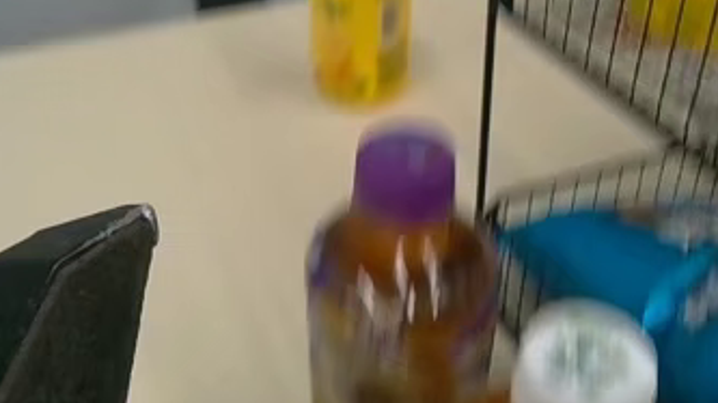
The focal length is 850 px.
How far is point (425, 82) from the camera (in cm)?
56.0
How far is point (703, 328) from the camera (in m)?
0.281
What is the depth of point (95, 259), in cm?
8.3
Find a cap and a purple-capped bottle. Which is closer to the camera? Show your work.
Cap: at (585, 363), depth ~ 18.1 cm
Purple-capped bottle: at (399, 268), depth ~ 24.9 cm
Depths: 18.1 < 24.9
Closer to the camera: cap
